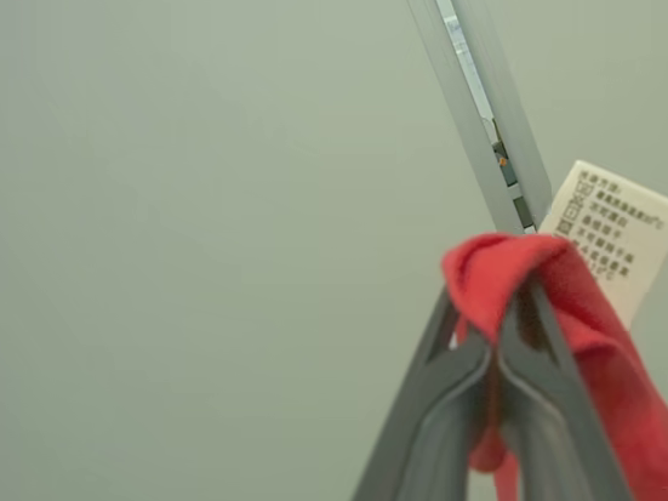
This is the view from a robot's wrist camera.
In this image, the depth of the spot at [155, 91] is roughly 71.6 centimeters.
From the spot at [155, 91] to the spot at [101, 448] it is 41.0 centimeters.
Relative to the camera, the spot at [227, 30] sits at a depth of 70.3 centimeters.
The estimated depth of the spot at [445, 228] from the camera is 70.6 centimeters.
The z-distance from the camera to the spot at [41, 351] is 74.5 centimeters.
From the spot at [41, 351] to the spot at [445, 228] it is 47.6 centimeters.
